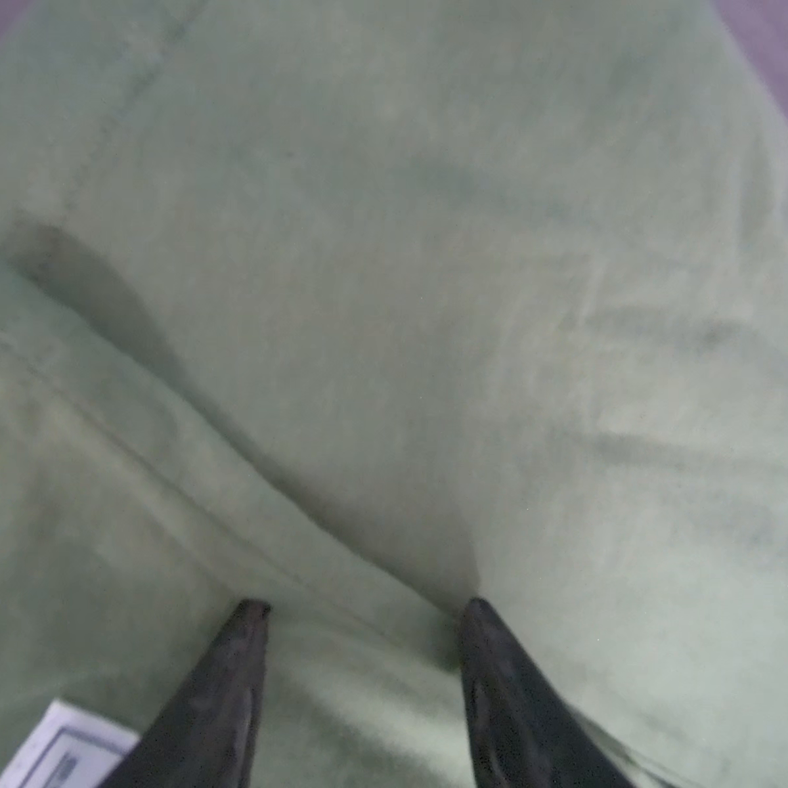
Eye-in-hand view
Q1. From the fingertips, how far forward (along the gripper axis) is the green fabric at (353, 310)?
A1. Approx. 3 centimetres.

Q2. Is the white sewn label left or right of the gripper, and by how much?
A2. Left by 5 centimetres.

Q3. From the hand camera, give the green fabric at (353, 310)'s vertical offset from the gripper centerline.
A3. Up by 6 centimetres.

Q4. Distance of the white sewn label from the lens?
A4. Approx. 8 centimetres.

